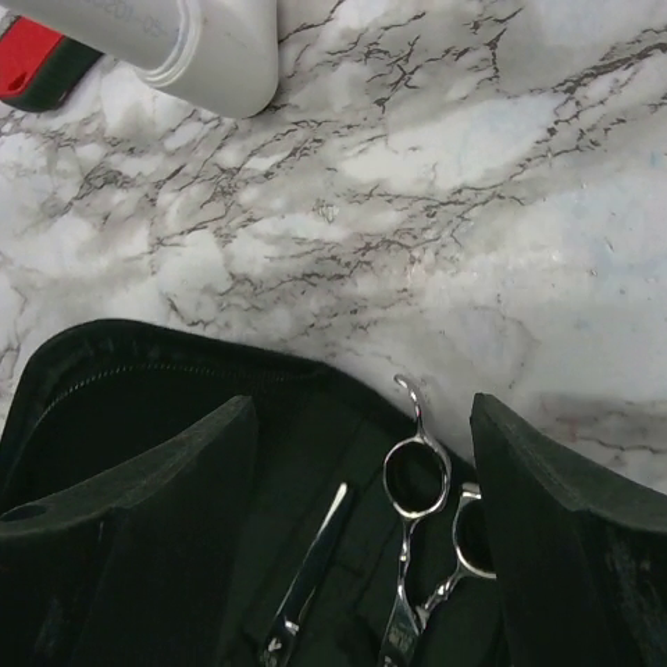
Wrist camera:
How far must the fingertips go to be at the scissors at (418, 496)? 2.0 in
